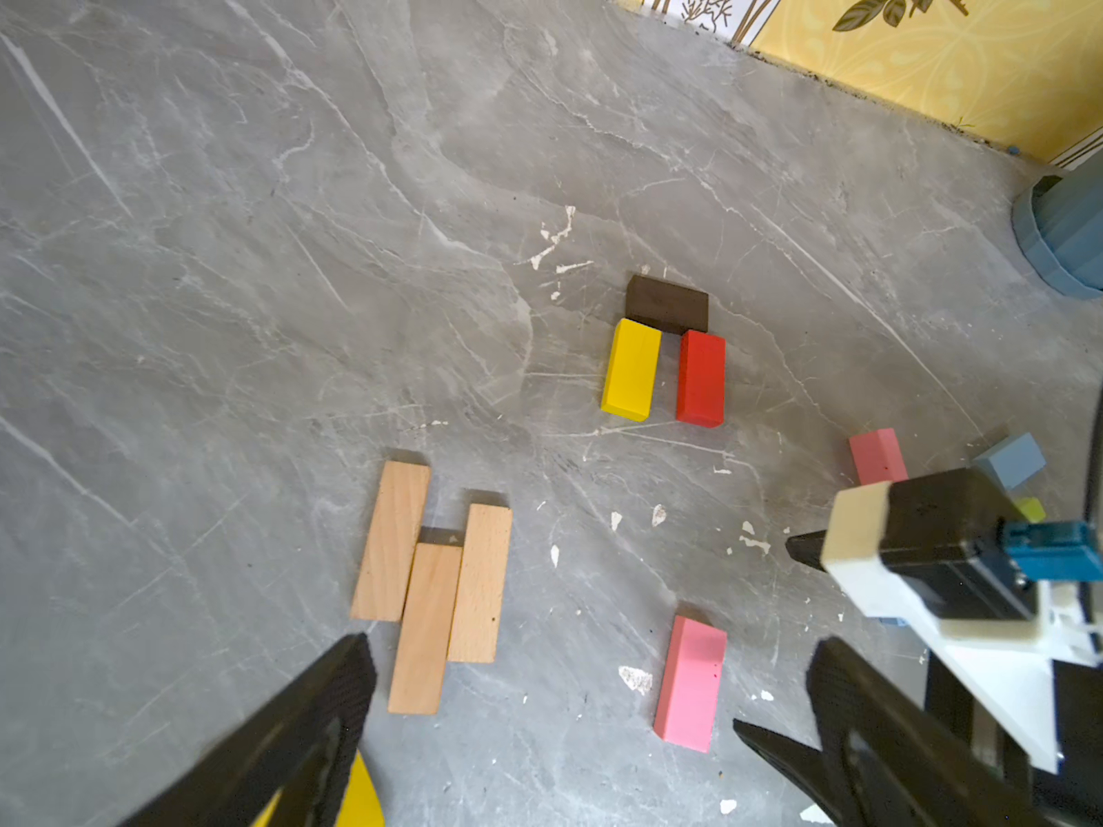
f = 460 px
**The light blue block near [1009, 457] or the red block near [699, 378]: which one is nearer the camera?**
The red block.

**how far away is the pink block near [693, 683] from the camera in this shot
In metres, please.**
0.263 metres.

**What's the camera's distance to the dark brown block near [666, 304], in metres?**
0.330 metres.

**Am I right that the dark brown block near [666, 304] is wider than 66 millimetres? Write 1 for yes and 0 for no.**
0

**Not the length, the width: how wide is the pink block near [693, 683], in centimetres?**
3.4 centimetres.

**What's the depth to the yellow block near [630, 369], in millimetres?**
308 millimetres.

